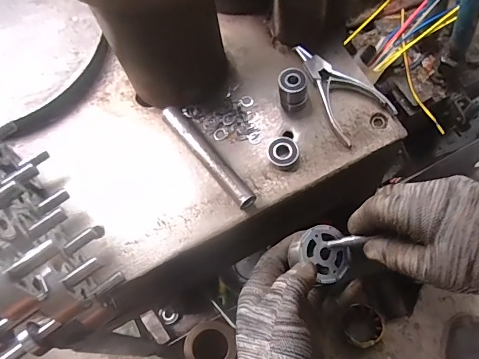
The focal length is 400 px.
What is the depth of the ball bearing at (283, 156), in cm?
42.6
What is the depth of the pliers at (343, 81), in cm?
44.9
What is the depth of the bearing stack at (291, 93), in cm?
44.1
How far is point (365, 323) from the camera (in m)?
0.76
